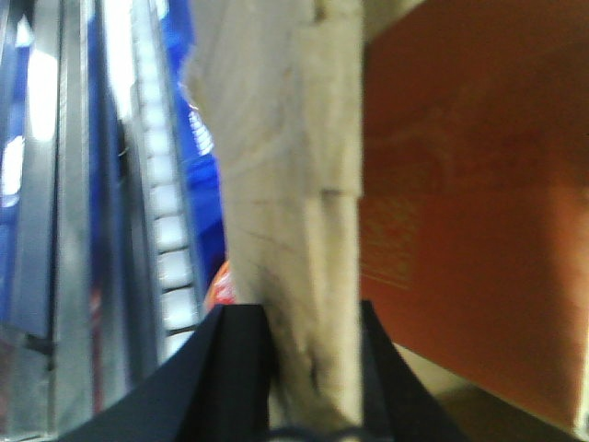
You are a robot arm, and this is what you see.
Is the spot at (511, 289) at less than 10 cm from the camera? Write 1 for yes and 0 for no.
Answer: 0
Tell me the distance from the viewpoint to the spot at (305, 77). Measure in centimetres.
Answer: Depth: 6.6 cm.
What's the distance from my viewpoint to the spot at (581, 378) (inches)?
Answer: 4.7 in from the camera.
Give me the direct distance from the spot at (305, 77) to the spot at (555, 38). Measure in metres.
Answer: I get 0.087 m.
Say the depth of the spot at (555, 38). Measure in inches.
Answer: Roughly 4.6 in.
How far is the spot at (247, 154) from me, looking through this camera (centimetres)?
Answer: 12.6 cm, roughly.
